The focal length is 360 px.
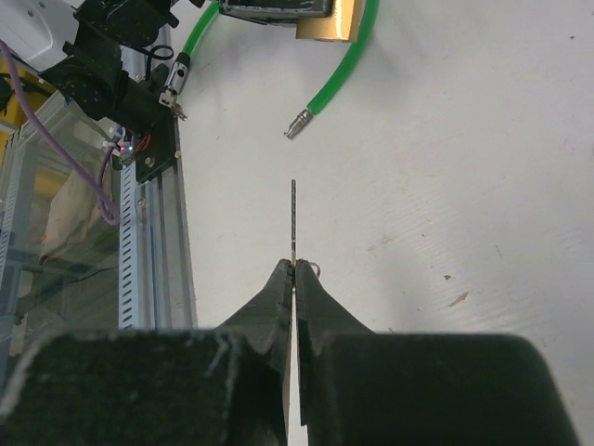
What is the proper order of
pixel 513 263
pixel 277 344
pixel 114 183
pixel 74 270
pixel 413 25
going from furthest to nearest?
pixel 74 270 → pixel 114 183 → pixel 413 25 → pixel 513 263 → pixel 277 344

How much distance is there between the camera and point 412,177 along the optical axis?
0.284 m

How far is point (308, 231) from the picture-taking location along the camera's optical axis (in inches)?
12.58

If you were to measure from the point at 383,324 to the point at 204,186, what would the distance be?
0.258 metres

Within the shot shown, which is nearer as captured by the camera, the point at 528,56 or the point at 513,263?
the point at 513,263

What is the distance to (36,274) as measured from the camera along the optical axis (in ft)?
2.217

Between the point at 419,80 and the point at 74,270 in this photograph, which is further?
the point at 74,270

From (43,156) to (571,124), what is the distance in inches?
37.79

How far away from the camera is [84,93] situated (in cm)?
42.0

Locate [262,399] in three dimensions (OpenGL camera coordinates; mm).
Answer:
(-5, -25, -52)

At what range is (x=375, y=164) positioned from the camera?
0.305 metres

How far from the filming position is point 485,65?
0.280 metres

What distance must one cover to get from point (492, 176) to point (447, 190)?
31 millimetres

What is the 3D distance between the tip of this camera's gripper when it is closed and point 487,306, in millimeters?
150

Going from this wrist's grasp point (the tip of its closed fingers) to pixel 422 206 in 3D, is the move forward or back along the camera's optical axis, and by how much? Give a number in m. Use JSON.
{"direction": "forward", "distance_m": 0.123}

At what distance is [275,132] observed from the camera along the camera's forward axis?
38.1 centimetres

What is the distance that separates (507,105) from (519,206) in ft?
0.261

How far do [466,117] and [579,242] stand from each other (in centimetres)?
11.8

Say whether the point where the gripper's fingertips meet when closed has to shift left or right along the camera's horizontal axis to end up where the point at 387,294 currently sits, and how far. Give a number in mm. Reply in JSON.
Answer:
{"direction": "right", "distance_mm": 67}

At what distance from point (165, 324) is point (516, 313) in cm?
32.4

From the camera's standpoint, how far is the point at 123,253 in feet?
1.530

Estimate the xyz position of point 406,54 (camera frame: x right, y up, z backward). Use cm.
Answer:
(9.7, 15.5, -32.5)

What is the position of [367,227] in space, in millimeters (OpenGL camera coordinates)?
(55, -1, -291)

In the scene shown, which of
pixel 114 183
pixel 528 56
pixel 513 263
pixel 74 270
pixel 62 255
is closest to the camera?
pixel 513 263

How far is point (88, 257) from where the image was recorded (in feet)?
1.944

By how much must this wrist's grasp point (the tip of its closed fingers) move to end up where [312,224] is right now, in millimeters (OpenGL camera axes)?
(14, 19, -171)
